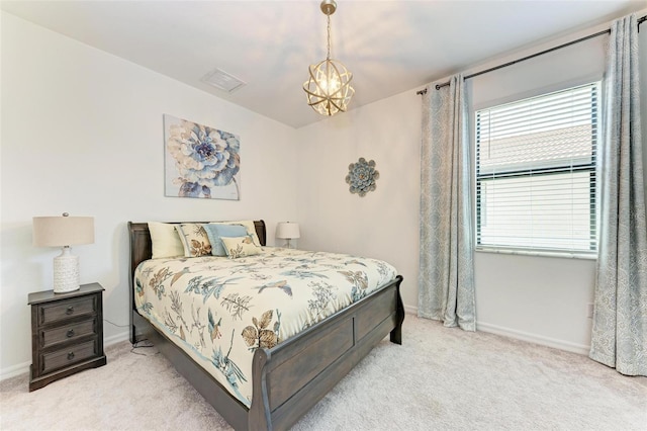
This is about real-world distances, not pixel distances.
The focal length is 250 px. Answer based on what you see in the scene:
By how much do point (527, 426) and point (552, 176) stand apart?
2.09 m

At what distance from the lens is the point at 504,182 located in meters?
2.63

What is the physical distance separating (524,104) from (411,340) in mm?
2608

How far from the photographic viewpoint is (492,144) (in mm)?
2693

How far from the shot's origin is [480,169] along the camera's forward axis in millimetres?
2760

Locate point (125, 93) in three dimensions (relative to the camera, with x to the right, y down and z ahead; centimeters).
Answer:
(-204, -125, 258)

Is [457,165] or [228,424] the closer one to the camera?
[228,424]

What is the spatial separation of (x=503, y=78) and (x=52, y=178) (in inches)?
172

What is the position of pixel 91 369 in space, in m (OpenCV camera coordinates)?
(-1.84, 1.22, 1.99)

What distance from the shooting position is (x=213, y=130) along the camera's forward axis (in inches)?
129

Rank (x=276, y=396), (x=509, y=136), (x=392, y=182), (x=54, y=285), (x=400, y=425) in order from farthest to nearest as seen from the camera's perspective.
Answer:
(x=392, y=182)
(x=509, y=136)
(x=54, y=285)
(x=400, y=425)
(x=276, y=396)

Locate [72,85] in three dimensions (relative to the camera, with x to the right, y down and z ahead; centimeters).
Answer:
(-229, -118, 229)

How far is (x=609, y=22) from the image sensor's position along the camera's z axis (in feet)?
6.86

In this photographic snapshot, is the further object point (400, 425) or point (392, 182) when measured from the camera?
point (392, 182)

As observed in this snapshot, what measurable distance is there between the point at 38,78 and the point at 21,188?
3.13 feet

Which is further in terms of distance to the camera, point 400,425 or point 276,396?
point 400,425

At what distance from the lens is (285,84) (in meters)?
3.07

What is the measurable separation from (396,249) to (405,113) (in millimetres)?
1783

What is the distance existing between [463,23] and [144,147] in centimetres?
330

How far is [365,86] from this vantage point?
314 centimetres

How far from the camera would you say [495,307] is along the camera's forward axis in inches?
103

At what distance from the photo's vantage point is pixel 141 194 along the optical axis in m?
2.68

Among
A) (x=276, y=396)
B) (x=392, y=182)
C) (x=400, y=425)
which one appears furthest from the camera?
(x=392, y=182)
